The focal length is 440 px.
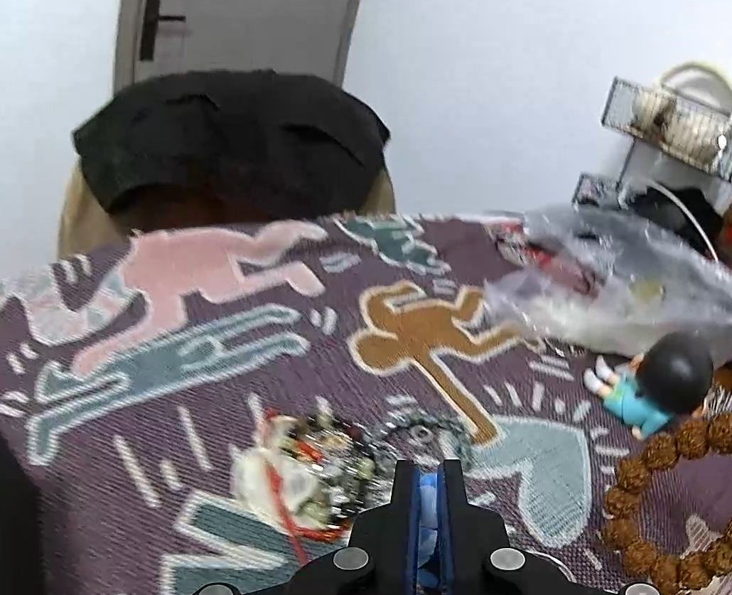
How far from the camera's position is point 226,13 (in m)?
1.251

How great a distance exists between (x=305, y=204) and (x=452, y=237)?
0.211m

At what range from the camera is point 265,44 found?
1.395m

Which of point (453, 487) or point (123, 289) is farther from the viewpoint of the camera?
point (123, 289)

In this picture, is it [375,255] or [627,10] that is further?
[627,10]

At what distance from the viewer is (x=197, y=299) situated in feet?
1.198

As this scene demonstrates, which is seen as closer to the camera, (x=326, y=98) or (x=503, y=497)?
(x=503, y=497)

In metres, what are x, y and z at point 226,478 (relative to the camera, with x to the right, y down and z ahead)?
(-0.082, 0.099, 0.224)

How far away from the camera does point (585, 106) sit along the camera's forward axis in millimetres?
800

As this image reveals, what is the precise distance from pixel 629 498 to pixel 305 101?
64.2 centimetres

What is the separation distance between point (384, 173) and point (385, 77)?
0.908m

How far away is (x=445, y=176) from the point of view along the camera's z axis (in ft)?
4.019

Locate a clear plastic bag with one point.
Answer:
(620,292)

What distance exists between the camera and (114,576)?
0.161m

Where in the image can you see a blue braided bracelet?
(426, 509)

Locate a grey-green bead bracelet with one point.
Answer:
[421, 434]

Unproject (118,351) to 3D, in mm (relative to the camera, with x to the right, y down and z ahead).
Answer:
(-193, 34, 298)

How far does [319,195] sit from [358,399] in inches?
15.08

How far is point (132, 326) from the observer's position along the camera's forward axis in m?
0.323

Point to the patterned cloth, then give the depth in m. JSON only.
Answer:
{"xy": [137, 434], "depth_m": 0.239}

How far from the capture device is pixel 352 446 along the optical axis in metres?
0.242
